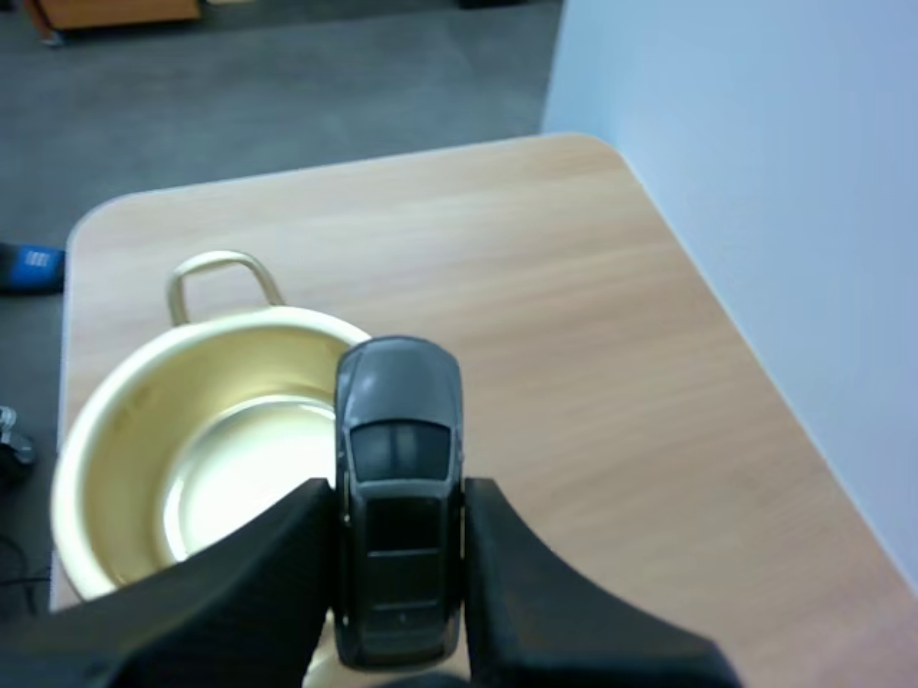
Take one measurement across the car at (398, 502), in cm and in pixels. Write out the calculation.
Physical span ~ 2.3 cm
Opposite edges: (339, 502), (461, 503)
Apparent span = sqrt((461 - 339)**2 + (503 - 502)**2) = 122 px
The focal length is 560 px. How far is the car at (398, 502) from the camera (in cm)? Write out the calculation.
Depth = focal length * physical span / apparent span = 560 * 2.3 / 122 = 10.6 cm
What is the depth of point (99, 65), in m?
1.612
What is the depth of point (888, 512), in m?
0.319
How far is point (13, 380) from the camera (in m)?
1.107
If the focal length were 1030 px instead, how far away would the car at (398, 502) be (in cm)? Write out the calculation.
Depth = focal length * physical span / apparent span = 1030 * 2.3 / 122 = 19.4 cm
